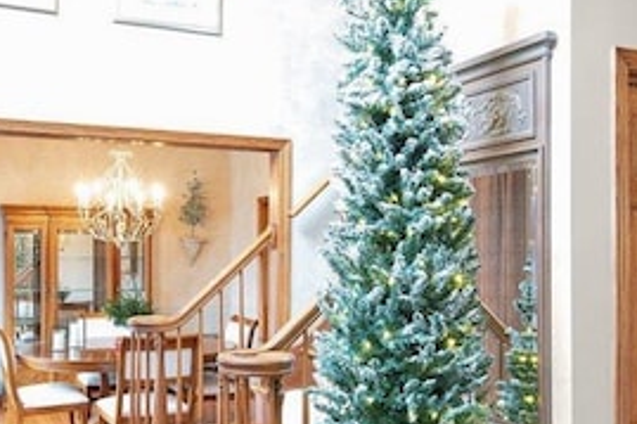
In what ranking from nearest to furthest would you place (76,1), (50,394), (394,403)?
(394,403), (76,1), (50,394)

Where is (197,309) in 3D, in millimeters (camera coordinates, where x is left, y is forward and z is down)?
(643, 3385, 515)

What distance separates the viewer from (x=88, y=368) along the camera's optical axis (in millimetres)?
4613

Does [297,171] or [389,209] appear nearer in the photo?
[389,209]

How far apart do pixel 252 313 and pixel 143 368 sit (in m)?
3.20

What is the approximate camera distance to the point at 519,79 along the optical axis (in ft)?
7.41

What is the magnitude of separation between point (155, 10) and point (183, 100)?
0.45 m

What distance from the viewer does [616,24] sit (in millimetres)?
2223

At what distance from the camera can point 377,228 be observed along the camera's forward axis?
1.92 meters

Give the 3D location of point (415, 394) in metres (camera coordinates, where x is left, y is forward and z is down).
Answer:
(-0.25, 1.82, 0.50)

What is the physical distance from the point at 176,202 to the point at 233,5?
167 inches

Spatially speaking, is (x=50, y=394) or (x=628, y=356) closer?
(x=628, y=356)

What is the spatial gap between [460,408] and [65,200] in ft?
19.8

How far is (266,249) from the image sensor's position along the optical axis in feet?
12.1

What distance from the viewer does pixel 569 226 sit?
81.8 inches

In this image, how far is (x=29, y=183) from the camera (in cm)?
684

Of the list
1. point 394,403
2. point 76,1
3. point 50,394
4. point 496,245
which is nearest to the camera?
point 394,403

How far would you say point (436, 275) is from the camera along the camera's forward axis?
6.12ft

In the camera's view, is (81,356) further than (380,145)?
Yes

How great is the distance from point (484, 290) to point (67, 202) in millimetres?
5582

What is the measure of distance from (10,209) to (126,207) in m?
1.25

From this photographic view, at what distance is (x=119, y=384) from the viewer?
371 cm

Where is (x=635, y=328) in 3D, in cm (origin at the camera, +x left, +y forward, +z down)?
(-96, 221, 38)
